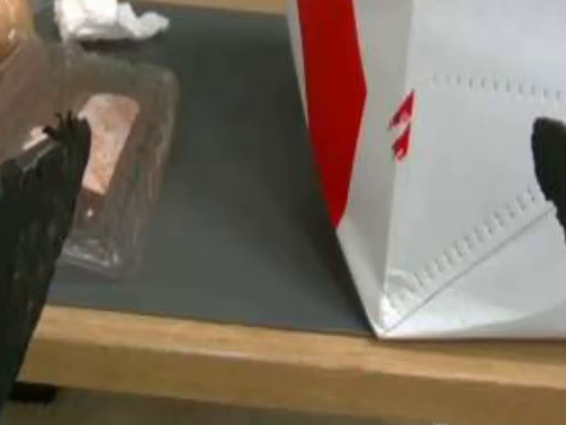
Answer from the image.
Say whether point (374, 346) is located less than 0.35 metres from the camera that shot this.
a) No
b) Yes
b) Yes
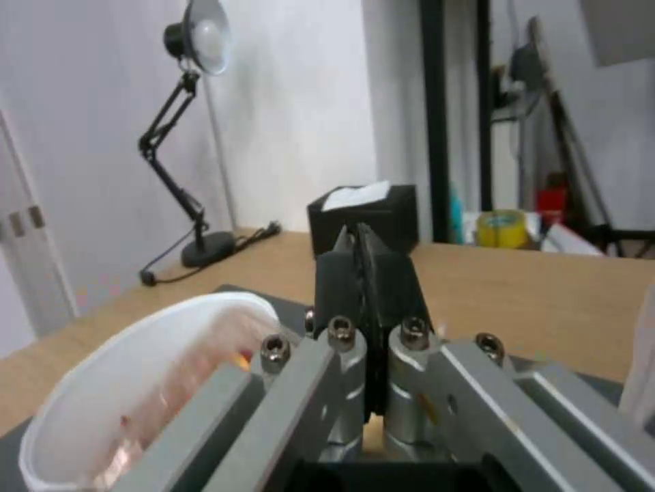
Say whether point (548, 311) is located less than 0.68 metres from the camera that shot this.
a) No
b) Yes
b) Yes
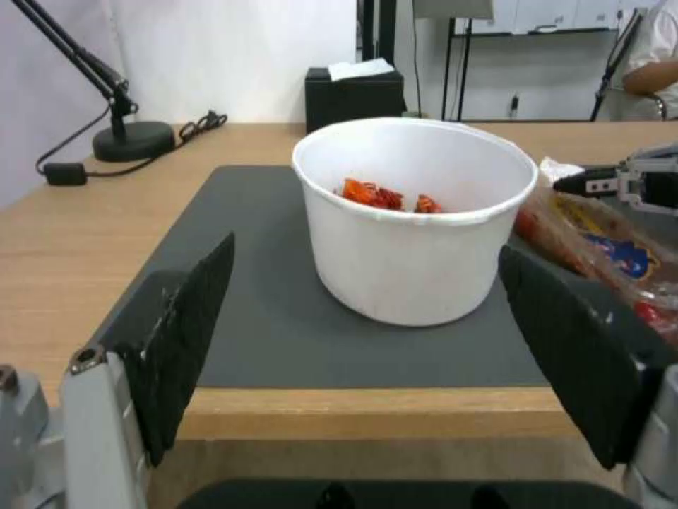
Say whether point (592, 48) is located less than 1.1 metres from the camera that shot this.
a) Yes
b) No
b) No
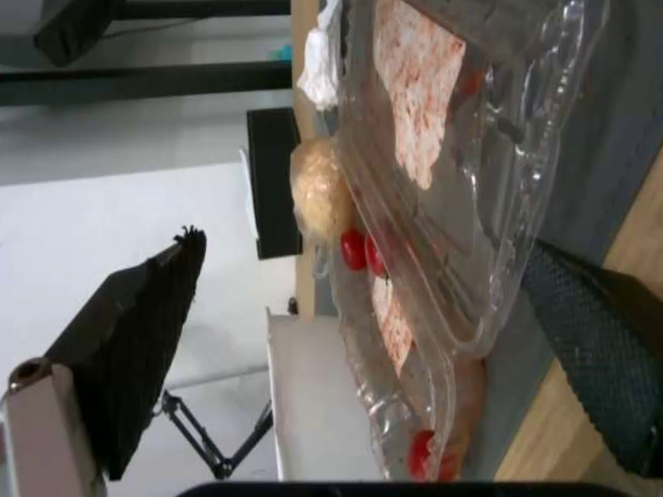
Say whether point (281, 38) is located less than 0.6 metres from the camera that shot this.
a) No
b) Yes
a) No
